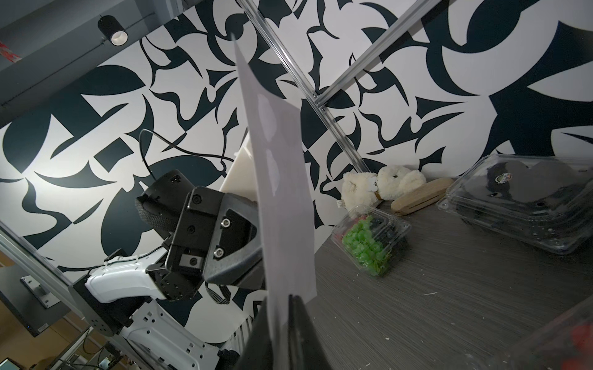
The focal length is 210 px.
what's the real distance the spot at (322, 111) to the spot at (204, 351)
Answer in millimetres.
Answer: approx. 813 mm
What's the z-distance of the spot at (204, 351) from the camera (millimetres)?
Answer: approx. 451 mm
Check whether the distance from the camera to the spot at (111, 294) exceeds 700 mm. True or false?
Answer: false
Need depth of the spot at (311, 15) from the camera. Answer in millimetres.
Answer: approx. 621 mm
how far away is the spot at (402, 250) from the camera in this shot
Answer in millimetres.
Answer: approx. 506 mm
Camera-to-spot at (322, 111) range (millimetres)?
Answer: approx. 852 mm
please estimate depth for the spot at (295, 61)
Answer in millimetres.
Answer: approx. 800 mm
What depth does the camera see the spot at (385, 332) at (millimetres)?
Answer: approx. 403 mm
